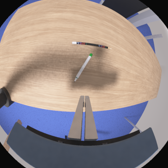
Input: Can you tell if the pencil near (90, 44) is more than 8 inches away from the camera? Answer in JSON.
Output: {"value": false}
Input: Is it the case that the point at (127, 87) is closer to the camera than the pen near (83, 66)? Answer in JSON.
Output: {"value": false}
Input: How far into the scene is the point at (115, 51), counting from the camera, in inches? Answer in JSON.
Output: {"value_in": 7.3}
